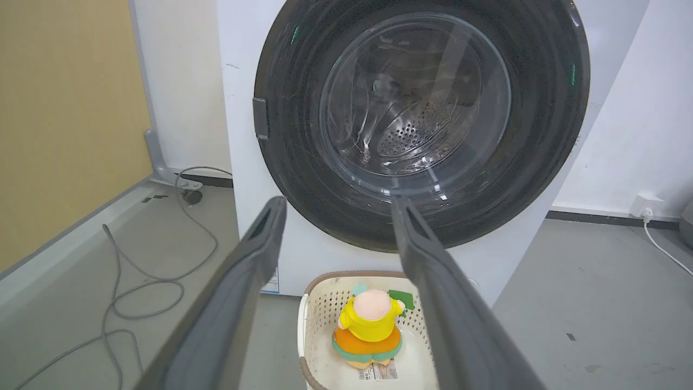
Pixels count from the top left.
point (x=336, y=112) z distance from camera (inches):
18.3
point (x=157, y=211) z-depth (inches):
38.0
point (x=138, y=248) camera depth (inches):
31.3
